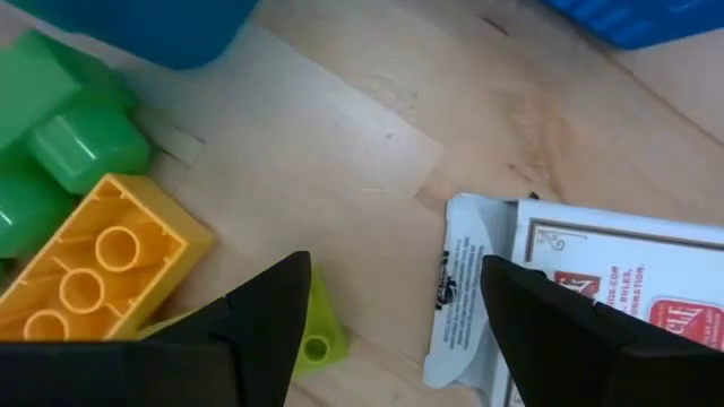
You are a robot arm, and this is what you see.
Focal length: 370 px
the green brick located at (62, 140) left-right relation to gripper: left
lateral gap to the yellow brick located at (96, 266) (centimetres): left: 8.9
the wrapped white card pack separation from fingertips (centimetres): 6.8
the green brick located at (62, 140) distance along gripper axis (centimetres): 0.5
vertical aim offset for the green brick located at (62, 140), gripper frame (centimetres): up: 3.7
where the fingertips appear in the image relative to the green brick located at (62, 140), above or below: below
